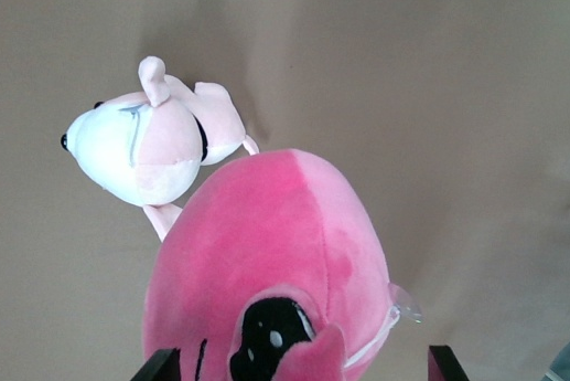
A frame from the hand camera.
Query: what sideways move puts the gripper in line with the pink toy at pixel [271, 293]?
Result: 1.0 centimeters to the left
Query: Looking through the wrist camera, do I go up or down to face the pink toy at pixel [271, 293] head-on?
[A] down
[B] up
Result: [B] up
